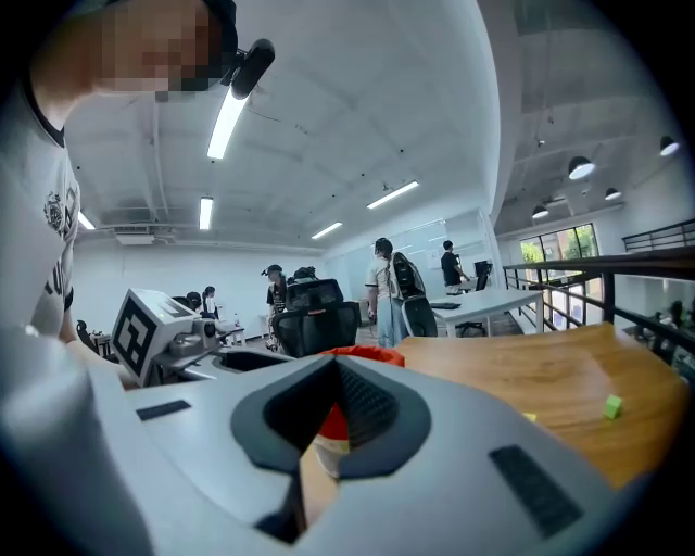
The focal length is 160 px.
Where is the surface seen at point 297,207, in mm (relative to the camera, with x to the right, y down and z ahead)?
(-1199, -2004, 4425)

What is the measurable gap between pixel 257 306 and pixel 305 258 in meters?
2.342

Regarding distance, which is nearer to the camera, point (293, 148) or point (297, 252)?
point (293, 148)

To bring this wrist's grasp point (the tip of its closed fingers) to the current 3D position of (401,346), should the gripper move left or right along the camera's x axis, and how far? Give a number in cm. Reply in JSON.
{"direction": "right", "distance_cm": 31.9}

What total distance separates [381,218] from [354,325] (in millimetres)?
4255

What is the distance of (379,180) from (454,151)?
73.34 inches

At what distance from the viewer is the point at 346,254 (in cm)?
542.4

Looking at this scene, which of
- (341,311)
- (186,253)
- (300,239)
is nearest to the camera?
(341,311)

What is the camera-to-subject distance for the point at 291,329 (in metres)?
0.898

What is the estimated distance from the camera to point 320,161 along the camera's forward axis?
9.604 feet

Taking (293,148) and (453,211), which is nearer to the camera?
(293,148)

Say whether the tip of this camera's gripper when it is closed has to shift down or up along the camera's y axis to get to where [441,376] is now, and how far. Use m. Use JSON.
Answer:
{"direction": "down", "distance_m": 0.260}

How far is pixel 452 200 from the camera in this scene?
3.201 m

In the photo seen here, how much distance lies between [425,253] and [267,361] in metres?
4.282

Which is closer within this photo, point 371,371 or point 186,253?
point 371,371

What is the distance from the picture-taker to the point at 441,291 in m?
3.525

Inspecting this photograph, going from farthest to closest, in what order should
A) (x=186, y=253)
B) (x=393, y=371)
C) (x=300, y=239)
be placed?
1. (x=300, y=239)
2. (x=186, y=253)
3. (x=393, y=371)

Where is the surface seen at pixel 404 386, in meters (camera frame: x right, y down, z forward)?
(0.030, 0.050, 0.064)

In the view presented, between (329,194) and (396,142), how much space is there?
6.856ft

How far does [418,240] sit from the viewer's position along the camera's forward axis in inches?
152.41

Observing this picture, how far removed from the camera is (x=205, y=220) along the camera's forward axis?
2639 mm

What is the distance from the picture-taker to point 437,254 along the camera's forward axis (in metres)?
3.577

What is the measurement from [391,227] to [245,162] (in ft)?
12.545

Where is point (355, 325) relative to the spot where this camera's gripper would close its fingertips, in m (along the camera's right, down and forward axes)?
(0.113, 0.248, 0.903)

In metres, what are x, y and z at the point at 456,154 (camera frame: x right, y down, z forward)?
(2.605, -2.724, 2.656)

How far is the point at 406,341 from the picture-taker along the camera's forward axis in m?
0.806

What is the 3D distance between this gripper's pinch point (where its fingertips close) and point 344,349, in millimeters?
254
